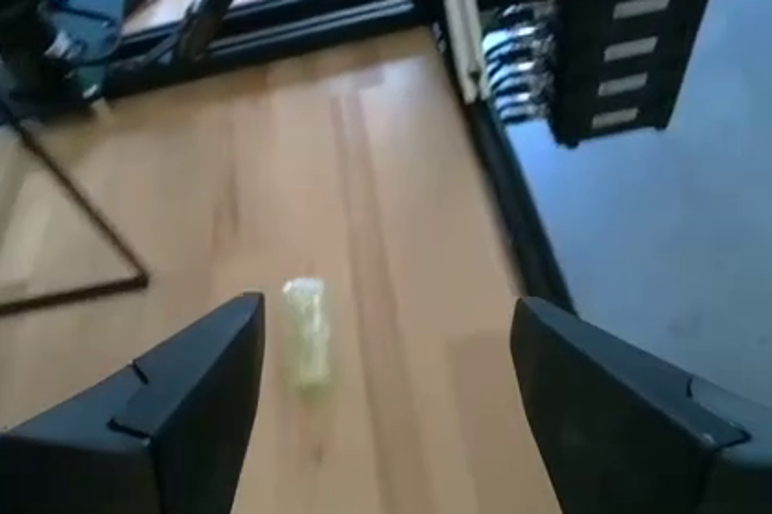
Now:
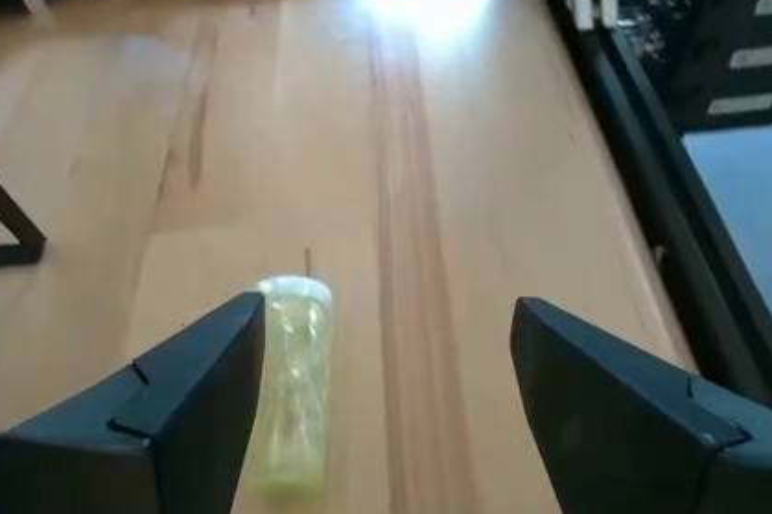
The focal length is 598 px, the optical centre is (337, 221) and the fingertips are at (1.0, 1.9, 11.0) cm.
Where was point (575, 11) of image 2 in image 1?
[464, 90]
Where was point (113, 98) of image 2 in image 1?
[171, 174]
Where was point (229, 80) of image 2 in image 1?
[246, 153]
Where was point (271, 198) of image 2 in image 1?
[284, 231]
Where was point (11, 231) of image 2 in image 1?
[128, 266]
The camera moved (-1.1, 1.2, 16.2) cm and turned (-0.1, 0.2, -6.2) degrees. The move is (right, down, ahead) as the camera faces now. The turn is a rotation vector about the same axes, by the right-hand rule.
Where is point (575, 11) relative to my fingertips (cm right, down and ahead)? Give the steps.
Match in image 1: (464, 90)
Lens distortion: small
Without the rotation = (464, 90) rotated by (0.1, -0.2, 6.2) degrees = (475, 103)
Disparity in x = 475 - 575 = -100 px
Pixels from centre = 475 - 337 = 138 px
Depth = (focal length * move right - pixels from centre * move ahead) / disparity = (598 * (-1.1) - 138 * 16.2) / (-100) = (-657.8 - 2235.6) / (-100) = -2893.4 / (-100) = 28.9 cm
Right of the camera ≈ 11.7 cm
Down from the camera ≈ -10.2 cm
Offset = (right, down, depth) - fingertips = (11.7, -10.2, 28.9) - (1.0, 1.9, 11.0) = (10.7, -12.1, 17.9) cm
Would the fingertips close on that exact spot? no
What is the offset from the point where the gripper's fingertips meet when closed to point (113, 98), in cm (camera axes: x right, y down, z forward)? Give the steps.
Match in image 1: (171, 174)
Lens distortion: small
Without the rotation = (171, 174) rotated by (0.1, -0.2, 6.2) degrees = (175, 155)
Disparity in x = 175 - 113 = 62 px
Pixels from centre = 175 - 337 = -162 px
Depth = (focal length * move right - pixels from centre * move ahead) / disparity = (598 * (-1.1) - (-162) * 16.2) / 62 = (-657.8 - (-2624.4)) / 62 = 1966.6 / 62 = 31.7 cm
Right of the camera = (x - centre x) * depth / focal length = (113 - 337) * 31.7 / 598 = -11.9 cm
Down from the camera = (y - centre y) * depth / focal length = (98 - 221) * 31.7 / 598 = -6.5 cm
Offset = (right, down, depth) - fingertips = (-11.9, -6.5, 31.7) - (1.0, 1.9, 11.0) = (-12.9, -8.4, 20.7) cm
Would the fingertips close on that exact spot? no
